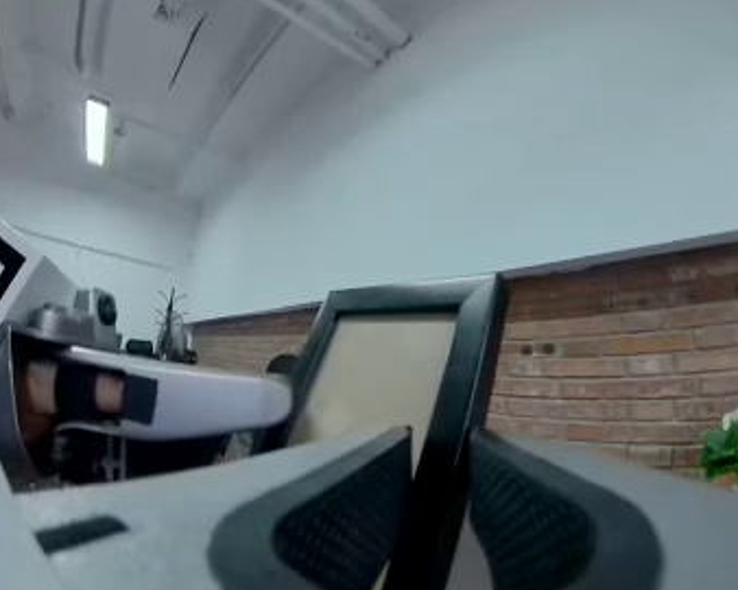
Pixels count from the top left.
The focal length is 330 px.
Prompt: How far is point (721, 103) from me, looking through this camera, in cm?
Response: 44.4 cm

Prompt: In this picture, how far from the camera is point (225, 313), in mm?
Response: 2811 mm

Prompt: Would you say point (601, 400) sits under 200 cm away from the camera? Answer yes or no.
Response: yes

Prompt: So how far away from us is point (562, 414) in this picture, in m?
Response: 0.817 m

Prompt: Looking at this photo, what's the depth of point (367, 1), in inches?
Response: 52.8 in

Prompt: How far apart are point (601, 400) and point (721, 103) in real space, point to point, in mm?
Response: 856 mm

